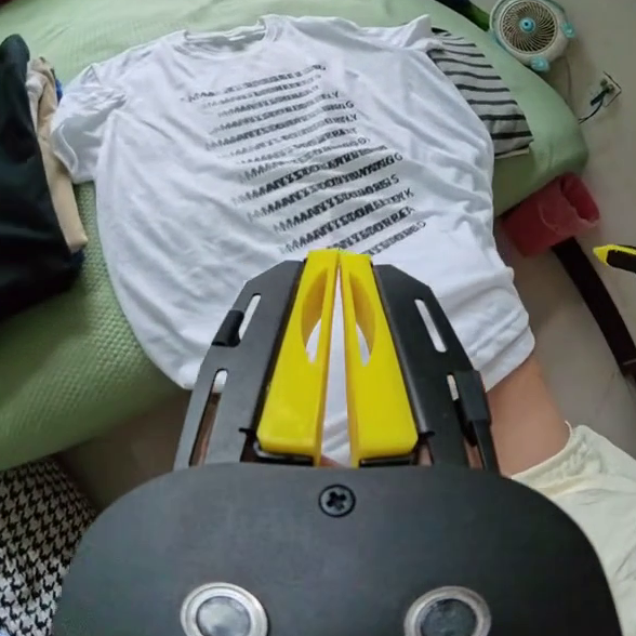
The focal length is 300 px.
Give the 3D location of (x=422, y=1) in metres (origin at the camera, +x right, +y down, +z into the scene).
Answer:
(0.388, -1.212, 0.704)

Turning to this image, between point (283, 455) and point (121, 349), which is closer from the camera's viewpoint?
point (283, 455)

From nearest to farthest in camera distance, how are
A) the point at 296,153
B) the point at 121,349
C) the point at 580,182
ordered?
1. the point at 121,349
2. the point at 296,153
3. the point at 580,182

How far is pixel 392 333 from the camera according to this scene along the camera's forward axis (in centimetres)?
8.9

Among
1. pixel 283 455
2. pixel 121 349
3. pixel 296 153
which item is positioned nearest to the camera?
pixel 283 455

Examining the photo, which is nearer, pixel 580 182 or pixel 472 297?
pixel 472 297

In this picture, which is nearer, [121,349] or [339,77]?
[121,349]

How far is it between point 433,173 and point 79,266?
1.706ft

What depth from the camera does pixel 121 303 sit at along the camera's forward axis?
317 millimetres

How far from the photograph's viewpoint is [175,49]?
0.406 metres

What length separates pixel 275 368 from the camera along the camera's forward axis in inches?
3.25

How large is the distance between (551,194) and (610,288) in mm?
668

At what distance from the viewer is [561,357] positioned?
3.543 feet

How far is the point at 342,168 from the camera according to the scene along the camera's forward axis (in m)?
0.393

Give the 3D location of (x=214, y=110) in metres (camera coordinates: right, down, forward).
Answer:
(-0.172, -0.319, 0.391)

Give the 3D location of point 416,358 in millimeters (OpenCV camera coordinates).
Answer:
(27, 12, 82)

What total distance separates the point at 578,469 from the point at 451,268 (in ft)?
1.158

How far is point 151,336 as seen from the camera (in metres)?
0.321

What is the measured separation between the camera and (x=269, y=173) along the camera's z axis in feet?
1.214

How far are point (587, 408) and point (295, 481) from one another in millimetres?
1666

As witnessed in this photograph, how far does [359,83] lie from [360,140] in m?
0.144

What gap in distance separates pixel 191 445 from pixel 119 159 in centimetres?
44.8

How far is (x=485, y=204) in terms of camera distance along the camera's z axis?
0.411 m
